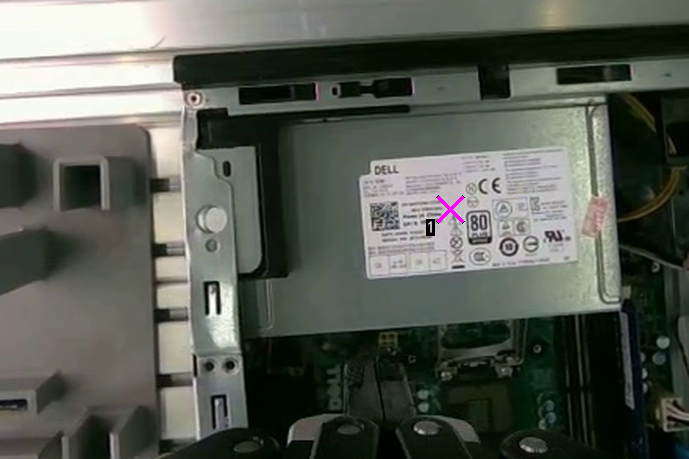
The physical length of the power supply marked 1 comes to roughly 12 cm.
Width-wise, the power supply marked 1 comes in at 8 cm.
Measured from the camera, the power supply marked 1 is 23 cm away.
